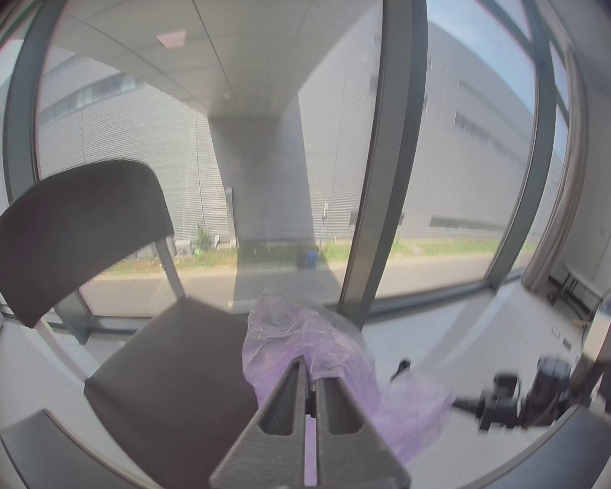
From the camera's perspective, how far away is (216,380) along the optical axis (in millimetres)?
284

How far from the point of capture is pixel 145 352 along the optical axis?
304mm

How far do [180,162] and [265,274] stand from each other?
0.54m

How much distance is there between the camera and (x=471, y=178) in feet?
2.58

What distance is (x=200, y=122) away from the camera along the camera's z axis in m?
0.58

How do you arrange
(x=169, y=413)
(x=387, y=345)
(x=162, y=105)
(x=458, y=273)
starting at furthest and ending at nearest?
(x=458, y=273) > (x=387, y=345) > (x=162, y=105) > (x=169, y=413)

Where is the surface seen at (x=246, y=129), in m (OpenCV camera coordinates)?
(-0.190, -0.375, 0.568)

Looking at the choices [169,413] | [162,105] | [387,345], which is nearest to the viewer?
[169,413]

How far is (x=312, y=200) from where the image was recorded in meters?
0.70

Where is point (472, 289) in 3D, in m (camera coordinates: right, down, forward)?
(1.294, 0.323, 1.178)

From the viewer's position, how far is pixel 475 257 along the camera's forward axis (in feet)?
3.64

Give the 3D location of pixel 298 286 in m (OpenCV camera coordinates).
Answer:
(-0.032, 0.190, 0.863)

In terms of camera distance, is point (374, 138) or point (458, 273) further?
point (458, 273)

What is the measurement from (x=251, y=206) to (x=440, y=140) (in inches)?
32.14

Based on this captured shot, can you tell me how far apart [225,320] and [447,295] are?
1369 mm

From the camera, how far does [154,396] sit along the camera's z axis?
22.7 centimetres

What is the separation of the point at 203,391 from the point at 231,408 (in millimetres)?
62

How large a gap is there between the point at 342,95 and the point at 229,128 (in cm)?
38.9

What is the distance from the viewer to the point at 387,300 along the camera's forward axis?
105.0 cm

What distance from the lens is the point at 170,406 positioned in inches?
8.68

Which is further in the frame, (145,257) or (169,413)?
(145,257)

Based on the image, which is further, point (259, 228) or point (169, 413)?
point (259, 228)

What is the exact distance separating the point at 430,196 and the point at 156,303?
4.409 feet
